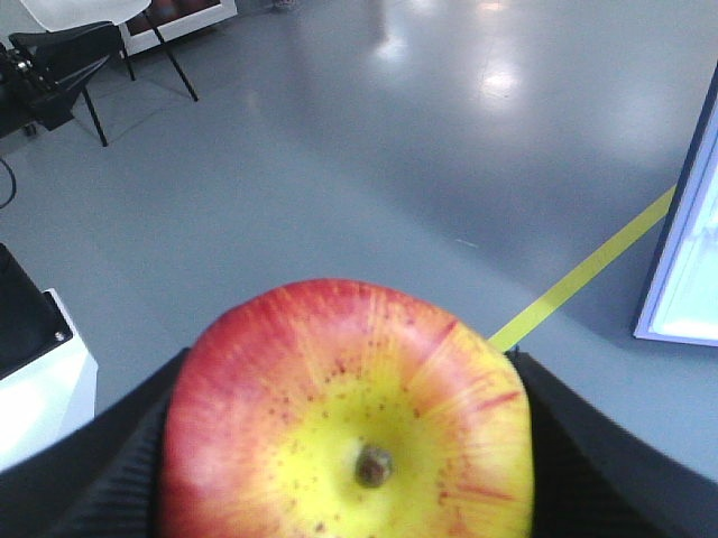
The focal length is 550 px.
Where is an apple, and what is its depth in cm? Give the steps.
Location: (340, 409)
Edges: (168, 408), (527, 408)
Apparent size = 527 − 168 = 359 px
True size ≈ 6.0 cm
Distance from the camera = focal length × true size / apparent size = 550 × 6.0 / 359 = 9.2 cm
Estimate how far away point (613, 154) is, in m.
1.95
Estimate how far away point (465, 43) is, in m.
2.79
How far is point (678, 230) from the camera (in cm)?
107.3
